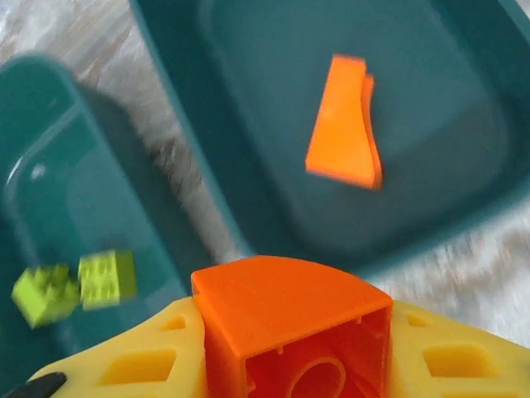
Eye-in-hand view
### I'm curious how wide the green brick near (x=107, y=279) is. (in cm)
3.8

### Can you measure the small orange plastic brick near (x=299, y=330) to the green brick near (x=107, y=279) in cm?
25.8

